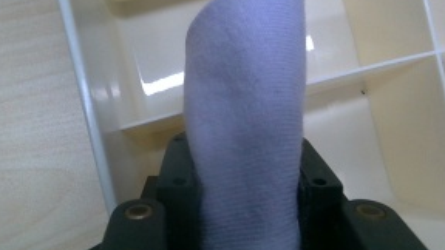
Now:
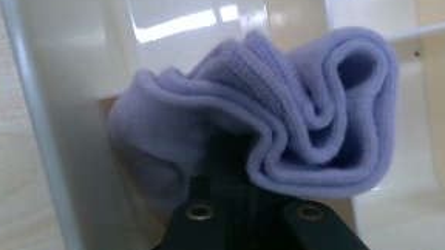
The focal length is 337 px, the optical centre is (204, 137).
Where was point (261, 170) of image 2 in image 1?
moved
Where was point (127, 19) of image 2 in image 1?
[136, 75]
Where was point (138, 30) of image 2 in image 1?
[145, 83]
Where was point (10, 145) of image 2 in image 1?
[40, 178]
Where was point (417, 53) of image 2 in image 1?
[363, 91]
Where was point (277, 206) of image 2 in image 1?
on the gripper
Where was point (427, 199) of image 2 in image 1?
hidden
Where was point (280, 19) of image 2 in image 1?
hidden
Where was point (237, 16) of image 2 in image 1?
hidden
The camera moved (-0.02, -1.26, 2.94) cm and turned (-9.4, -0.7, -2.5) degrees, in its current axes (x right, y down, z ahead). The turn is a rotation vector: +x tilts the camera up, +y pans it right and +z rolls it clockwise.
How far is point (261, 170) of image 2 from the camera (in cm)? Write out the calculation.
Match in image 1: it moved, so can't triangulate
Estimated depth ≈ 7.9 cm
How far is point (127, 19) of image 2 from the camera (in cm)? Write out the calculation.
Match in image 1: (136, 75)
Lens distortion: small
With the camera's turn undone = (136, 75) rotated by (9.4, 0.7, 2.5) degrees = (141, 13)
Disparity in x = 141 - 127 = 14 px
Pixels from centre = 141 - 204 = -63 px
Depth = (focal length * move right - pixels from centre * move ahead) / disparity = (337 * (-0.02) - (-63) * 2.94) / 14 = (-6.74 - (-185.22)) / 14 = 178.48 / 14 = 12.7 cm
